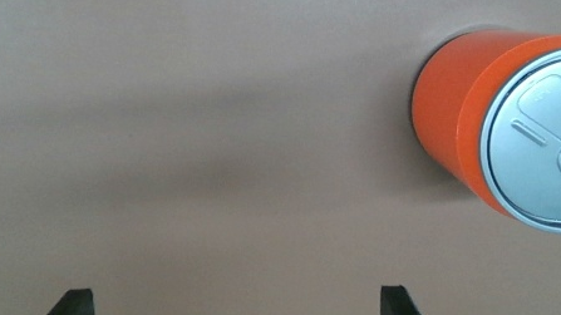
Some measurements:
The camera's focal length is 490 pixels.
### If I'm the end effector, what's the offset to the can from my fingertips, in millimetres?
248 mm right, 25 mm up and 243 mm forward.

